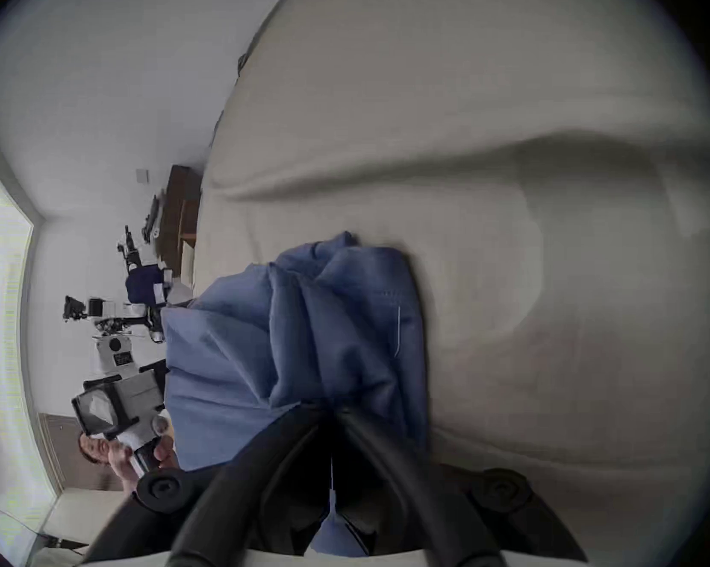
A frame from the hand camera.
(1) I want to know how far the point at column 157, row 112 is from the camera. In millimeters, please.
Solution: Approximately 829 mm
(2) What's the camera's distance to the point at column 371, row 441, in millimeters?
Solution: Approximately 68 mm
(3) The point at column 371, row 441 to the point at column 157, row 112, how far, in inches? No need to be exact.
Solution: Approximately 66 in
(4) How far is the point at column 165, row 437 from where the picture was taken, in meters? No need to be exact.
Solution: Approximately 0.19 m
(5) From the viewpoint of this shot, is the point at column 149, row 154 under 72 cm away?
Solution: No
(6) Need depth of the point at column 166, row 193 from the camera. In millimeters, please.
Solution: Approximately 1234 mm
